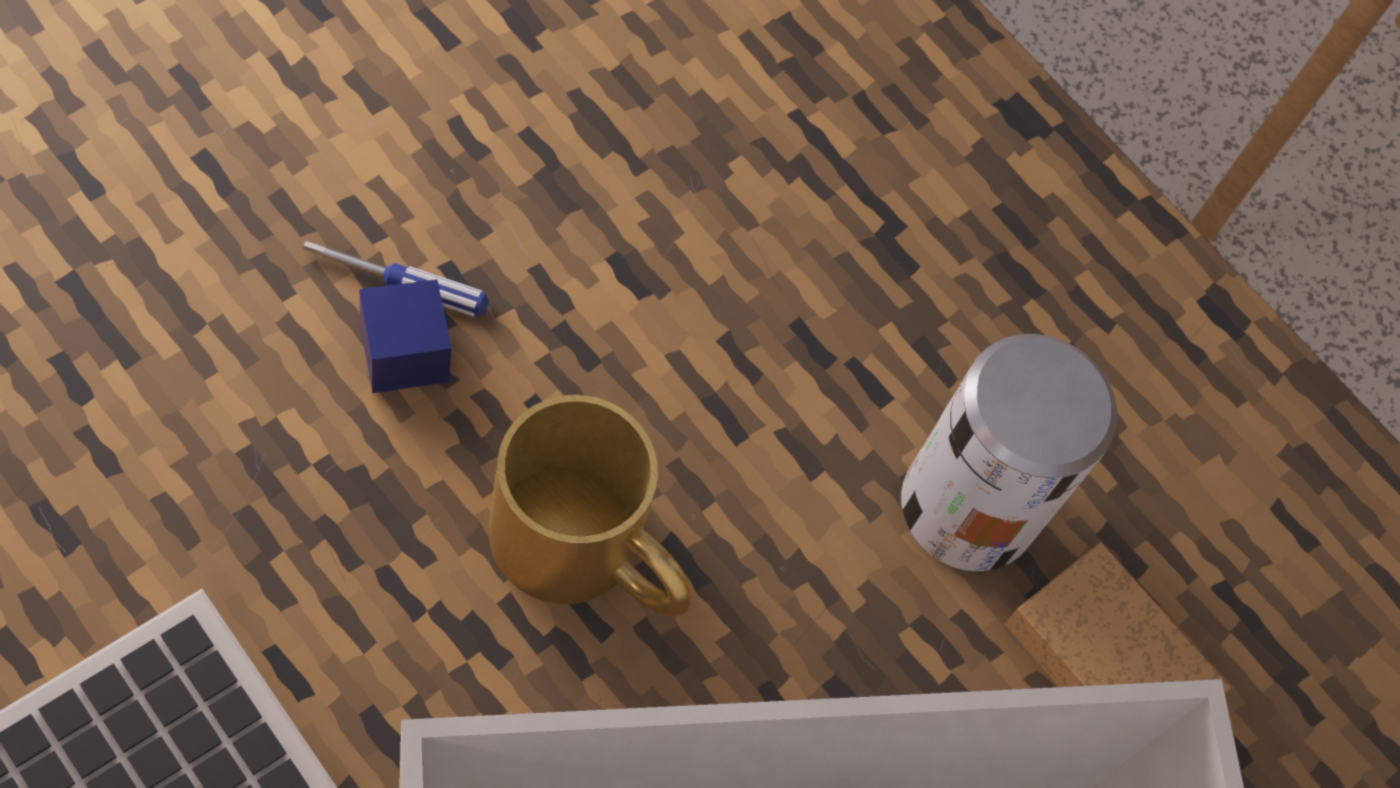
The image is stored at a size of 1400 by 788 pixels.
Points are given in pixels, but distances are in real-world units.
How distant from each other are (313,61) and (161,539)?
26.1 centimetres

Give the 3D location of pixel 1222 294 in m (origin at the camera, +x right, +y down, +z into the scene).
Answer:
(0.265, -0.050, 1.014)

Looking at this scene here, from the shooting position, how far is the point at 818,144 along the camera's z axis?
1018 millimetres

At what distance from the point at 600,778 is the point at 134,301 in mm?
336

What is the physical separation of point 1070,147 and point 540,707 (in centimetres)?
40.8

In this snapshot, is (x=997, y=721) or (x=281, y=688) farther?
(x=281, y=688)

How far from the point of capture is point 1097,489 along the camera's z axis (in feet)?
3.140

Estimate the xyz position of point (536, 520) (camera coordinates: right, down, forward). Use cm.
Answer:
(-7.4, 5.7, 90.5)

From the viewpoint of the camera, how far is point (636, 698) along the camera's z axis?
2.890 feet

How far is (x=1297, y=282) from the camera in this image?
78.05 inches

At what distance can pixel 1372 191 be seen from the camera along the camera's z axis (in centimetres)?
204.3

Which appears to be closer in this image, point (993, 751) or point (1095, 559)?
point (993, 751)

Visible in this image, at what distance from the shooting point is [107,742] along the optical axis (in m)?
0.824

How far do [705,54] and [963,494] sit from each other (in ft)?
0.972

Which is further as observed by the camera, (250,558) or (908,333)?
(908,333)

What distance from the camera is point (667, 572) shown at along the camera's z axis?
838mm

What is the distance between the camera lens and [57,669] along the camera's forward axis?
0.850 m
